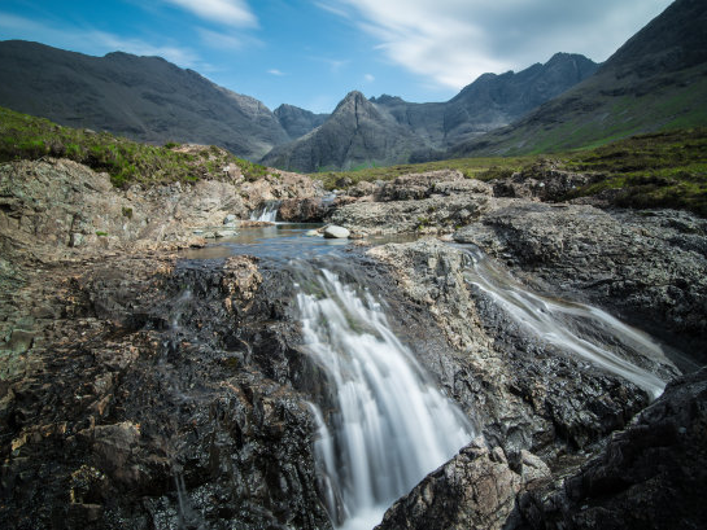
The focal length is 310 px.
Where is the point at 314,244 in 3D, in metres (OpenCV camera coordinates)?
(-2.21, -1.18, 17.68)

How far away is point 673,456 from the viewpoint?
260 centimetres

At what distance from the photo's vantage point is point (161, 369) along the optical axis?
722 cm

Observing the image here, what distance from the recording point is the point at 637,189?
21977 millimetres

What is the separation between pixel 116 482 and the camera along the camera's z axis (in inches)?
212

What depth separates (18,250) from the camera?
9.95 meters

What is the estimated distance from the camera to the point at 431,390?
8.58 meters

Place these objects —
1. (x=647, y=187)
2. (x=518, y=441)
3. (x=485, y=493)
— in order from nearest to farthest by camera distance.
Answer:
(x=485, y=493) → (x=518, y=441) → (x=647, y=187)

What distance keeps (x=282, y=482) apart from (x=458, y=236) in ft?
49.4

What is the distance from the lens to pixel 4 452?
5.41m

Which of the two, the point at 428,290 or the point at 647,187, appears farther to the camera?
the point at 647,187

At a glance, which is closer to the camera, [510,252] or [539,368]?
[539,368]

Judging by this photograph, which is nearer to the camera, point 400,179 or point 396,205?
point 396,205

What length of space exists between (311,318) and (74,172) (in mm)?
13534

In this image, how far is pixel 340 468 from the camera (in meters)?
7.00

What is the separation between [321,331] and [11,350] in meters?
7.04

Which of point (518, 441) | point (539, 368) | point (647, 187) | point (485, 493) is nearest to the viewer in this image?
point (485, 493)

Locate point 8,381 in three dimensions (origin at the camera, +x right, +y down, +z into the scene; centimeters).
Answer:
(-699, 237, 635)

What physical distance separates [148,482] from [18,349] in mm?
4592

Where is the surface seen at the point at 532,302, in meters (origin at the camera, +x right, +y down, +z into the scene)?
(7.22, 1.52, 12.38)

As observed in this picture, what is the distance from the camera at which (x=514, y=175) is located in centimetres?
3090

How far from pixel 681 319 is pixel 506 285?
18.5 feet

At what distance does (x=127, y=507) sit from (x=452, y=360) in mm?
8025
